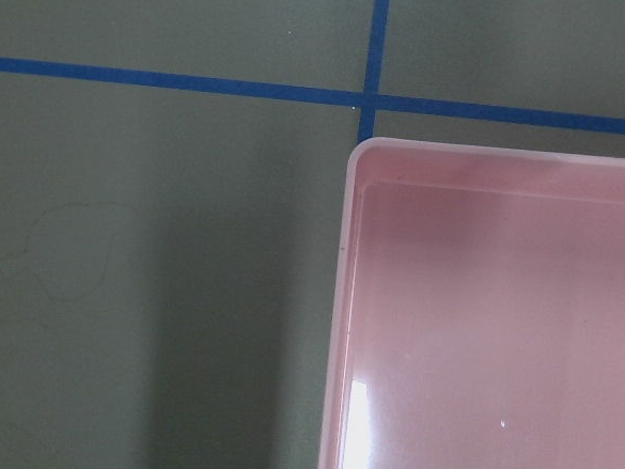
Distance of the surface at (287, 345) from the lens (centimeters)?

34.1

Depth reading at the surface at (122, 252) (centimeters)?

34.8

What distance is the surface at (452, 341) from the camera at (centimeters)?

33.0

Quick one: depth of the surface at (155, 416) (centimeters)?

34.9

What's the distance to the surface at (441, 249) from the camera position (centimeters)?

32.9

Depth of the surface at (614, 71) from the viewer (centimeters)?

32.2

